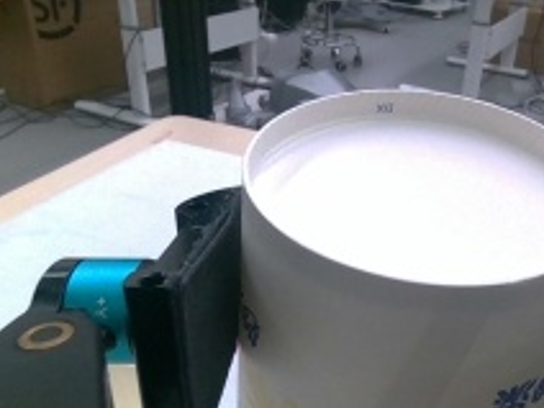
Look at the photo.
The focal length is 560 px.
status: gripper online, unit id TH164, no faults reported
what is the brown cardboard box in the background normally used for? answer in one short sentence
it's normally used for packing and shipping things.
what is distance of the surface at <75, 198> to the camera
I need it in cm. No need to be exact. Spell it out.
Fifty-three centimetres.
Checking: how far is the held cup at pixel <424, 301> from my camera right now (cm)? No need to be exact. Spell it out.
Seven centimetres.
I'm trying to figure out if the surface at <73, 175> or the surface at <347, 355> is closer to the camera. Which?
The surface at <347, 355>.
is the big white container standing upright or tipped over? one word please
upright
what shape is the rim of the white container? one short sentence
the rim is round.
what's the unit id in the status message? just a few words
the unit id is TH164
